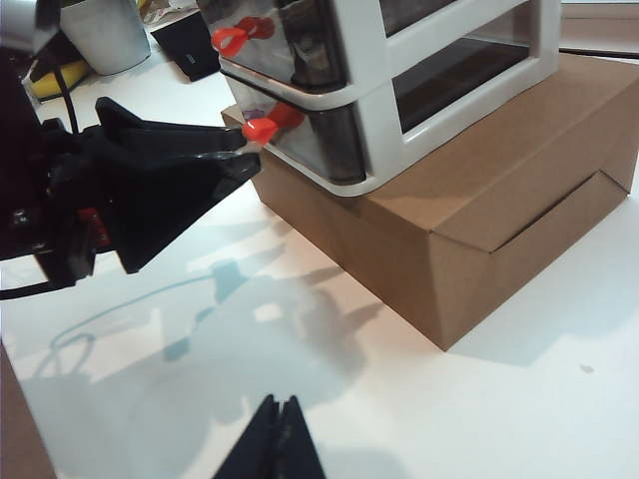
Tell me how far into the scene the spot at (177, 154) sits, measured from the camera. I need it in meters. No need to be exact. 0.26 m
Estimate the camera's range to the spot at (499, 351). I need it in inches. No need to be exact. 10 in
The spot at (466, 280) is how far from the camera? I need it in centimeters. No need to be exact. 24 cm
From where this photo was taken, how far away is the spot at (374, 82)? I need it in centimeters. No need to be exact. 21 cm
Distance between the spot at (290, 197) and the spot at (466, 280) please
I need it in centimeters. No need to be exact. 15 cm
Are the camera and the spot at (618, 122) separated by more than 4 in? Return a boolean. True
